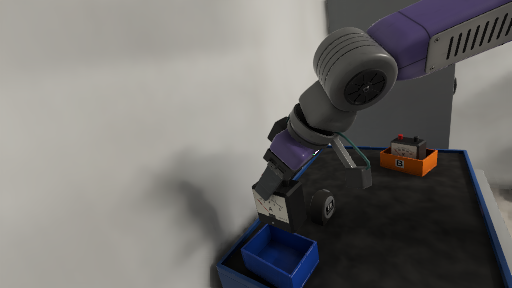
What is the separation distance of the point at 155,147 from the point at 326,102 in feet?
0.931

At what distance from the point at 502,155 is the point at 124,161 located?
2.615 metres

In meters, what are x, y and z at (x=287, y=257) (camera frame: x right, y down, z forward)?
(0.064, 0.232, 0.461)

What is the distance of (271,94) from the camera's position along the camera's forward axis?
2.193 feet

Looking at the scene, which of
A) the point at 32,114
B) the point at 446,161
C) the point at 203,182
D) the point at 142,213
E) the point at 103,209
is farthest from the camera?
the point at 446,161

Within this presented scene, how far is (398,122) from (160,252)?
1062mm

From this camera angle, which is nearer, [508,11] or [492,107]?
[508,11]

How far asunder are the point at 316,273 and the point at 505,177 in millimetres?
2391

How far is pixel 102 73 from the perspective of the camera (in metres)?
0.314

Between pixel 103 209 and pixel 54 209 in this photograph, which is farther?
pixel 103 209

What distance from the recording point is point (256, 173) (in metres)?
0.619

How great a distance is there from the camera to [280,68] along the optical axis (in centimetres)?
70.6

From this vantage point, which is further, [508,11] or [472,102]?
[472,102]

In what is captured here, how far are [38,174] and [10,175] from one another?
0.022 metres

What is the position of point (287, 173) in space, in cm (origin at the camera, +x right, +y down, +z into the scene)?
(4.2, 4.0, 30.4)

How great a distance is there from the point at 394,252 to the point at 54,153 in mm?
569

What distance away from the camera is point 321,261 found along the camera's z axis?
1.454 feet

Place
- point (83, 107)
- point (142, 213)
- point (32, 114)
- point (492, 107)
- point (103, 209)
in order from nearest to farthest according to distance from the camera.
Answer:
point (32, 114), point (83, 107), point (103, 209), point (142, 213), point (492, 107)

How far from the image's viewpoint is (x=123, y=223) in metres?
0.342

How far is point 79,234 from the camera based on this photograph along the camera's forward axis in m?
0.298

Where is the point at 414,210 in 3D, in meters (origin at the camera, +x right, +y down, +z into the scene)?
(0.368, 0.154, 0.523)

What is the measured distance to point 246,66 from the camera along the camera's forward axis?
0.570m

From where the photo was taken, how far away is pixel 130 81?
13.55 inches
